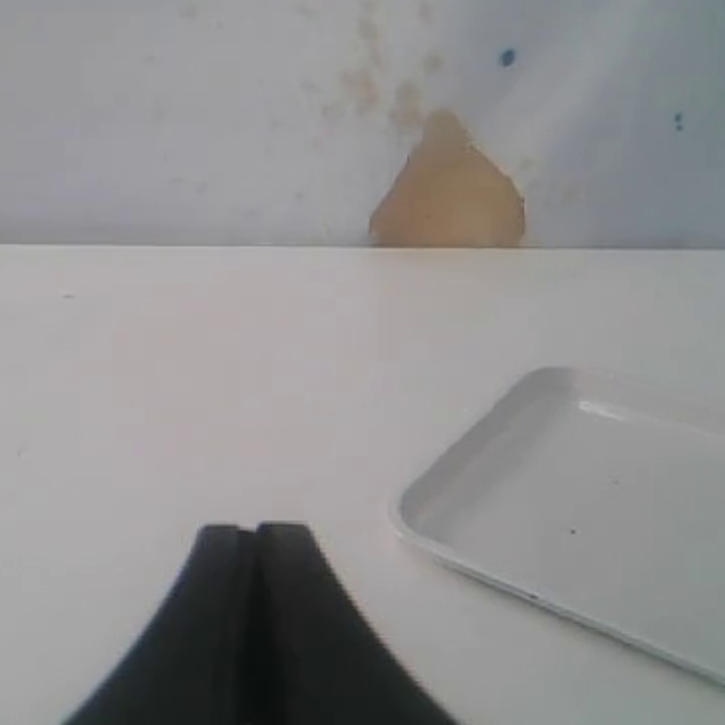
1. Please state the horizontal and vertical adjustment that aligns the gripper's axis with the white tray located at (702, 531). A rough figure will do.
20 cm to the right, then 16 cm down
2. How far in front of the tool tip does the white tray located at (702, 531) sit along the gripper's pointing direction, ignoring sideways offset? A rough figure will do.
26 cm
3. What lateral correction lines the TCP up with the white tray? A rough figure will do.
20 cm to the right
